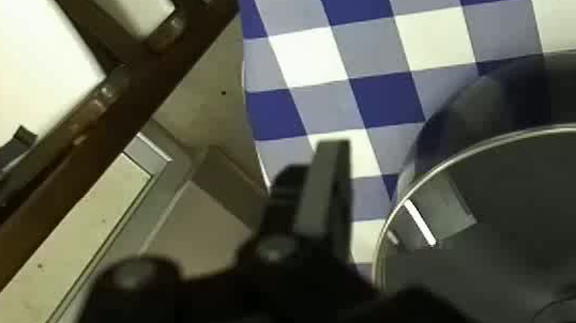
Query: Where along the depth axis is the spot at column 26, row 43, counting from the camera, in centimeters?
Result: 83.6 centimeters
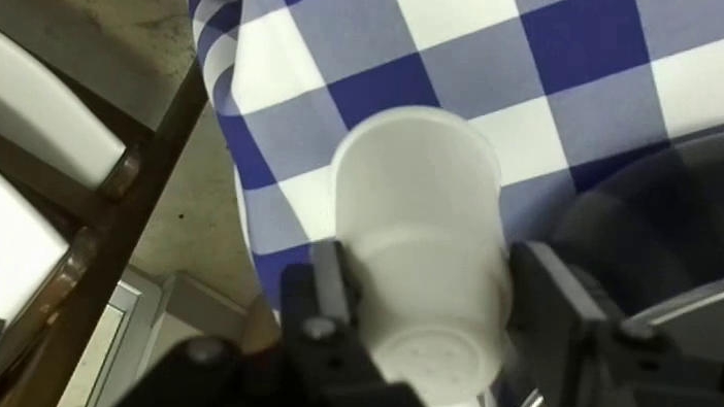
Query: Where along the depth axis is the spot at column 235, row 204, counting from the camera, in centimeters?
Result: 129.2 centimeters
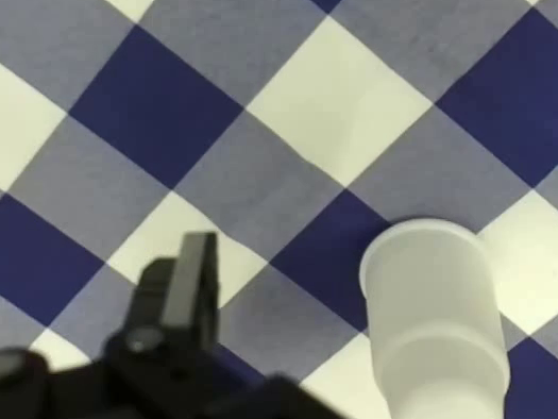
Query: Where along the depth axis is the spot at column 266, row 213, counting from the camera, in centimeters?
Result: 26.7 centimeters
